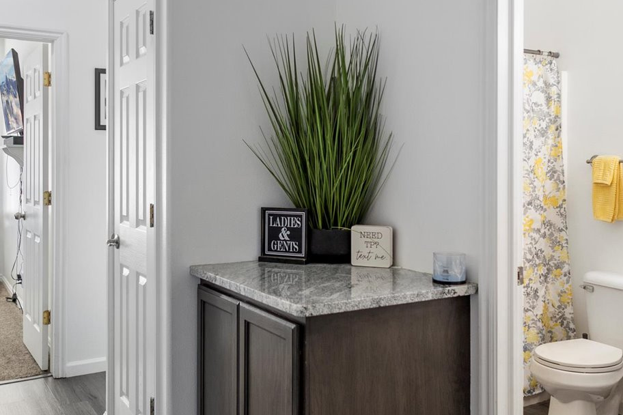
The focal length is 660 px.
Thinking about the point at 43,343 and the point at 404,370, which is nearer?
the point at 404,370

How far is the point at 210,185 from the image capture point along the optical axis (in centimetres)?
252

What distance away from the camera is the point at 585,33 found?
360cm

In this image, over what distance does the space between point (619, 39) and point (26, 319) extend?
4204 mm

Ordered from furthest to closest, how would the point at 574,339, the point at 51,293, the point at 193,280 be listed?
the point at 51,293
the point at 574,339
the point at 193,280

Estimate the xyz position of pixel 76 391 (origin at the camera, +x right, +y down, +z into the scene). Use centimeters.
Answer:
(-135, 104, 382)

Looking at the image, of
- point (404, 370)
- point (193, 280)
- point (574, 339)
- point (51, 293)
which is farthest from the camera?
point (51, 293)

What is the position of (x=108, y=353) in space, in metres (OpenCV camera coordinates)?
(-0.96, 0.68, 3.14)

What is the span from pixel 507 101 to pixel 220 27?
112cm

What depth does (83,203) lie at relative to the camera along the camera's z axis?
407cm

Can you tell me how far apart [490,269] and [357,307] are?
1.54 ft

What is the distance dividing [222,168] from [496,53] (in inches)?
43.4

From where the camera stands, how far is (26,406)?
141 inches

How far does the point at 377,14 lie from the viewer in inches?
99.2

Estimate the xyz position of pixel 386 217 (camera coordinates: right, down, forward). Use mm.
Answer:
(283, 33, 2518)

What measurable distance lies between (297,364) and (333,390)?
0.13m

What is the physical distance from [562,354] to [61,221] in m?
2.87

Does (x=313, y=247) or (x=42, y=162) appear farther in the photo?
(x=42, y=162)

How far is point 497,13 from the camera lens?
6.57 feet

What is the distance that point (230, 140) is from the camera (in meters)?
2.55

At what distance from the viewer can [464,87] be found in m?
2.13

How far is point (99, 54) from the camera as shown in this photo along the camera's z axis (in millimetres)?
4064

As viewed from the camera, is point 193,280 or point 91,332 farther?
point 91,332
